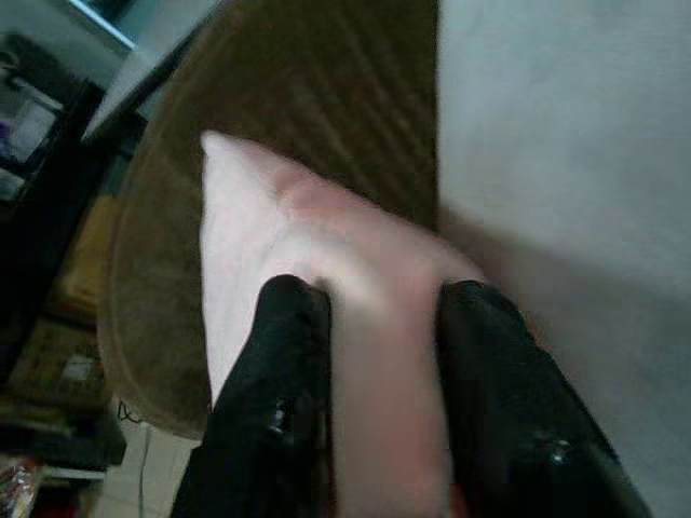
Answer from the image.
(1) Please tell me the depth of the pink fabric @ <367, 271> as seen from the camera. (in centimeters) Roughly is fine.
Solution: 9 cm
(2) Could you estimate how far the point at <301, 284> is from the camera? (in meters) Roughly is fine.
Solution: 0.09 m
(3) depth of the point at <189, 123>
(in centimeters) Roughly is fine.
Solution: 55 cm
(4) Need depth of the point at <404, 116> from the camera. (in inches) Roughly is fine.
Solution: 18 in
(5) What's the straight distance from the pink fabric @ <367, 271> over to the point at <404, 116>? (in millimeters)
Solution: 393 mm
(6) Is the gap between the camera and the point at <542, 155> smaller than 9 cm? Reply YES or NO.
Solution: NO
